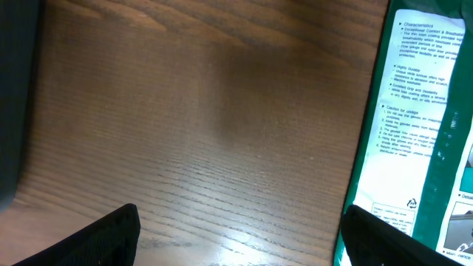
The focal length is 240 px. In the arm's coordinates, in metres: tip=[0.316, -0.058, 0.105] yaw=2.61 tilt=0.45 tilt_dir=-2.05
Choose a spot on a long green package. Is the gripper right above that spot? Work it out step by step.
Long green package: pixel (411, 183)
Spot straight below the gripper: (240, 171)
Error right in the picture ~ 0.138 m
Error up in the picture ~ -0.005 m
Picture right, in the arm's axes = (cos(yaw), sin(yaw)) = (cos(2.61), sin(2.61)) = (-0.862, 0.507)
Picture up, in the arm's axes = (-sin(yaw), cos(yaw)) = (-0.507, -0.862)
Move = error right * picture right + error up * picture up = 0.138 * (-0.862, 0.507) + (-0.005) * (-0.507, -0.862) = (-0.116, 0.074) m
Goal = tip + move = (0.316, -0.058) + (-0.116, 0.074) = (0.200, 0.016) m
Length of the move = sqrt((-0.116)**2 + 0.074**2) = 0.138 m
Lined up (within 0.02 m)? 0.138 >= 0.02, so no
